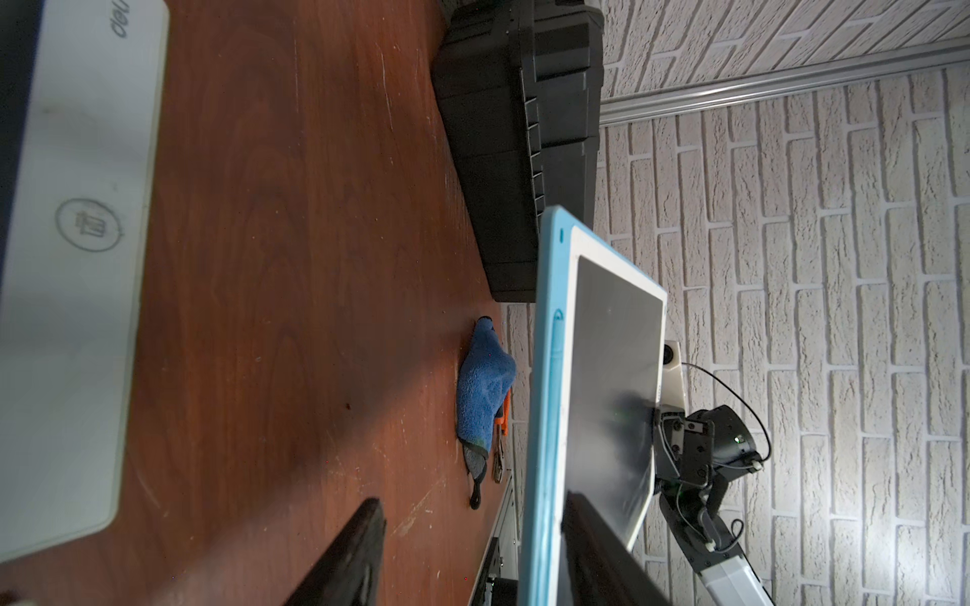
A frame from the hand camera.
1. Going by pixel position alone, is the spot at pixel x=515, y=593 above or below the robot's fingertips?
below
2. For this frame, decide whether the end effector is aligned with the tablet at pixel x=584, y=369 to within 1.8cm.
no
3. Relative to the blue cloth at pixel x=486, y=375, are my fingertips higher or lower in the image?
lower
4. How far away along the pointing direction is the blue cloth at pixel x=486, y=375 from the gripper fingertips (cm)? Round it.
29cm
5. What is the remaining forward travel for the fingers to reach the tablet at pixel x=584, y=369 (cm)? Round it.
5cm
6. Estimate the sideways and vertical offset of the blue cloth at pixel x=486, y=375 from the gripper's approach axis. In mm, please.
12mm to the right, 172mm down
